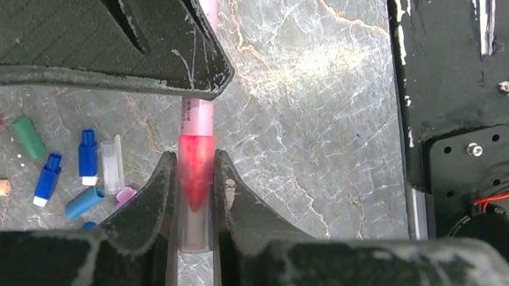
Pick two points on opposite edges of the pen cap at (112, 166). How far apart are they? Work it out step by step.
Physical size ≈ 4.2 cm
Opposite edges: (110, 140), (115, 194)
Apparent size = √((115 − 110)² + (194 − 140)²) = 54 px
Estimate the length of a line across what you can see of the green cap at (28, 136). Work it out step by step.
Physical size ≈ 3.0 cm
Opposite edges: (19, 119), (39, 157)
Apparent size = √((39 − 19)² + (157 − 119)²) = 43 px
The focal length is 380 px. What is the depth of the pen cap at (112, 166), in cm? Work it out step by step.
Depth = focal length × physical size ÷ apparent size = 380 × 4.2 ÷ 54 = 29.6 cm
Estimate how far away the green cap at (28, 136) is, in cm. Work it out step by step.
Depth = focal length × physical size ÷ apparent size = 380 × 3.0 ÷ 43 = 26.5 cm
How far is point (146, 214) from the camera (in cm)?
8.6
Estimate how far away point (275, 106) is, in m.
0.290
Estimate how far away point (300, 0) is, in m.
0.271
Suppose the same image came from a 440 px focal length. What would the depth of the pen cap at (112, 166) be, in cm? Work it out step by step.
Depth = focal length × physical size ÷ apparent size = 440 × 4.2 ÷ 54 = 34.2 cm
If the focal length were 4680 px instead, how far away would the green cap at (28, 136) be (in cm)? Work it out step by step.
Depth = focal length × physical size ÷ apparent size = 4680 × 3.0 ÷ 43 = 326.5 cm
